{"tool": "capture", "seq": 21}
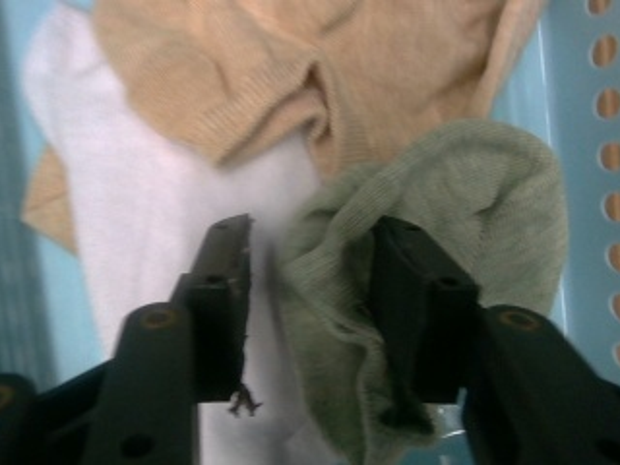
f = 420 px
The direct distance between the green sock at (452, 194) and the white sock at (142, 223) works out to 3.1in.
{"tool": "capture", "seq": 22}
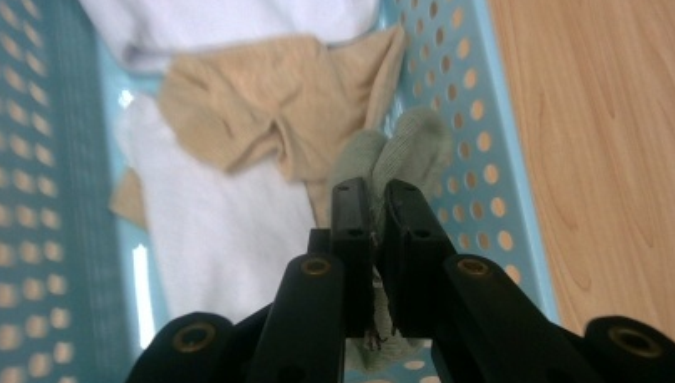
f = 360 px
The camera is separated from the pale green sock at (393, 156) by 4.6in.
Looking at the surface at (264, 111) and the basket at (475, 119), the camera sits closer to the basket at (475, 119).
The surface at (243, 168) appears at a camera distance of 7.2in.
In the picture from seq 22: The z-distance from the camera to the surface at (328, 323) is 2.3in.
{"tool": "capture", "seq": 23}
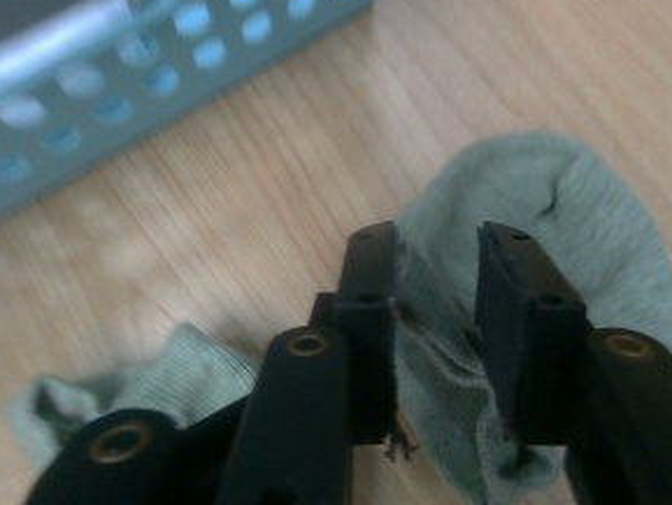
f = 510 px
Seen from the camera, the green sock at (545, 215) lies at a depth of 4.8in.
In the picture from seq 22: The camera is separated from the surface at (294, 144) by 7.6in.
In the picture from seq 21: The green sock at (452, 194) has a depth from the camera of 4.1in.
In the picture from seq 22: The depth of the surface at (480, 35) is 6.2in.
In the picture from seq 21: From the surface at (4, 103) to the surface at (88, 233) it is 2.2in.
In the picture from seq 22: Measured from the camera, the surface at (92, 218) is 7.3in away.
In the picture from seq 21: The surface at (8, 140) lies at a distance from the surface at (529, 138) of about 5.7in.
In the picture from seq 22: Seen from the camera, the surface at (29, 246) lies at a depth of 5.8in.
